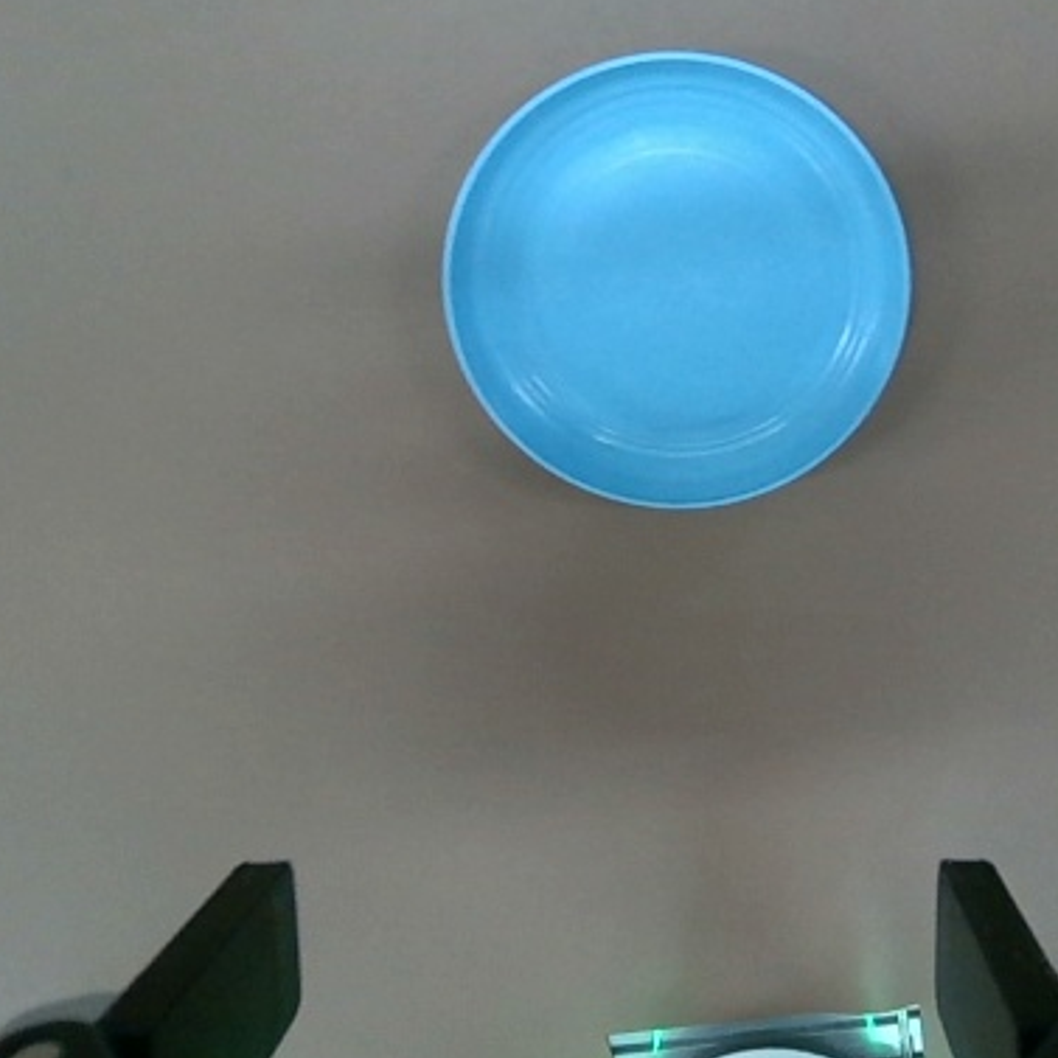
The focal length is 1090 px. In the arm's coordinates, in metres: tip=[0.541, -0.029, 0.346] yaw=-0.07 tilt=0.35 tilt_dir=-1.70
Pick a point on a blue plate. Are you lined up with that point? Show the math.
Blue plate: pixel (674, 265)
Going straight down, the gripper lands at: (676, 277)
Offset right in the picture ≈ -0.001 m
Offset up in the picture ≈ 0.006 m
Picture right, in the arm's axes = (cos(yaw), sin(yaw)) = (cos(-0.07), sin(-0.07)) = (0.998, -0.070)
Picture up, in the arm's axes = (-sin(yaw), cos(yaw)) = (0.070, 0.998)
Move = offset right * picture right + offset up * picture up = -0.001 * (0.998, -0.070) + 0.006 * (0.070, 0.998) = (-0.001, 0.006) m
Target = tip + move = (0.541, -0.029) + (-0.001, 0.006) = (0.540, -0.023) m
Length of the move = sqrt((-0.001)^2 + 0.006^2) = 0.006 m
Lined up (within 0.02 m)? 0.006 < 0.02, so yes
